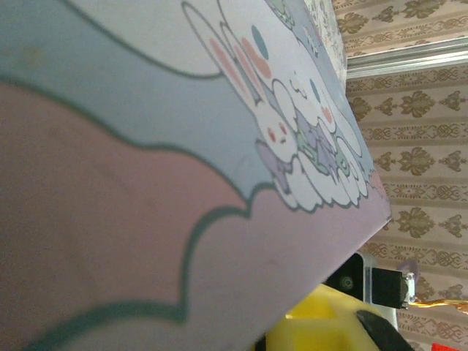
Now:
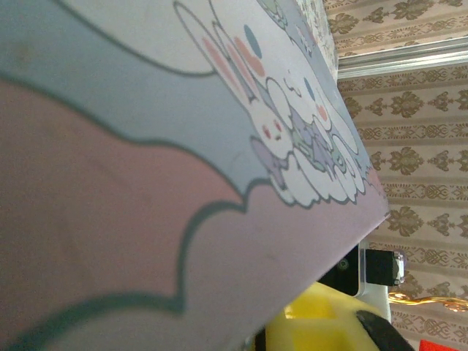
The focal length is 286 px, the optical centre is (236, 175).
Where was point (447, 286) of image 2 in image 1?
[460, 288]
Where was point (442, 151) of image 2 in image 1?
[454, 151]
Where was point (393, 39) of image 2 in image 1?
[403, 38]
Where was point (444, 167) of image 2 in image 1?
[456, 168]
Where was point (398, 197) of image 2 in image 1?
[408, 198]
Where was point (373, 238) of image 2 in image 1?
[382, 239]
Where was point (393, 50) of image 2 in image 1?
[403, 49]
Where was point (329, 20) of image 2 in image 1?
[338, 20]
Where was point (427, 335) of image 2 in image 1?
[439, 338]
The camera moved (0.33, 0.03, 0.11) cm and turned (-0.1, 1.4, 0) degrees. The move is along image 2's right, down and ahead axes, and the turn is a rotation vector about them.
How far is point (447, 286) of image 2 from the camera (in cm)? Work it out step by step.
In image 1: (460, 288)
Lens distortion: small
Corrected for the turn = (460, 288) rotated by (0.1, -1.4, 0) degrees = (449, 285)
Shift in x = 449 − 447 = 2 px, too small to triangulate
Estimated depth ≈ 57.6 cm
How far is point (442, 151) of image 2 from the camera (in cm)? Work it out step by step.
In image 1: (454, 151)
Lens distortion: small
Corrected for the turn = (454, 151) rotated by (0.1, -1.4, 0) degrees = (443, 151)
Shift in x = 443 − 442 = 1 px, too small to triangulate
Estimated depth ≈ 63.0 cm
